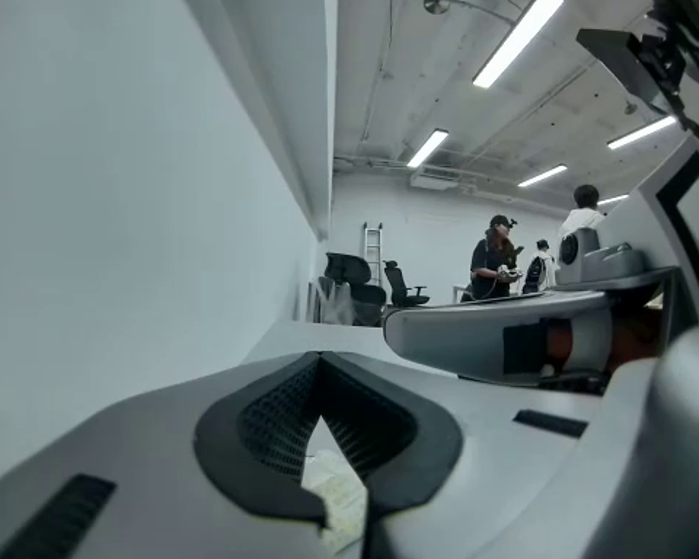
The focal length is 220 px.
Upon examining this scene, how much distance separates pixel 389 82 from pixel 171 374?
3.149 m

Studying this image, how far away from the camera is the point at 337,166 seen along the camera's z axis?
13.406 feet

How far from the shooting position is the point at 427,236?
4548mm

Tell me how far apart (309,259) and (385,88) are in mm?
2332

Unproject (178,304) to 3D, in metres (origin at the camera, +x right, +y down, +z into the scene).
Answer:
(-0.230, 0.042, 0.248)

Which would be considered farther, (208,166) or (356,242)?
(356,242)

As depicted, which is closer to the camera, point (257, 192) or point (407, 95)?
point (257, 192)

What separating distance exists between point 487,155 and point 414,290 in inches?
122.93

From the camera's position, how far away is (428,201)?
14.842 ft

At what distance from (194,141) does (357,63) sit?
2.553 m

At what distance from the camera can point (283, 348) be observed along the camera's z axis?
0.630 meters

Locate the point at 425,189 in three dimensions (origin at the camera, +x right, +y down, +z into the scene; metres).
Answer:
(1.720, -1.914, 4.508)

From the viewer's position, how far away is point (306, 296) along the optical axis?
81.45 inches

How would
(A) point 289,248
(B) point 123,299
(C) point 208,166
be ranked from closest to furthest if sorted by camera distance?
1. (B) point 123,299
2. (C) point 208,166
3. (A) point 289,248

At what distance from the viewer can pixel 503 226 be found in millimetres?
1792

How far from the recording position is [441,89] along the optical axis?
208.7 cm

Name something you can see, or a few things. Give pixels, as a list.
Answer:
- pack (338,494)

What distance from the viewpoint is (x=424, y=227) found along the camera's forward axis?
14.875 ft
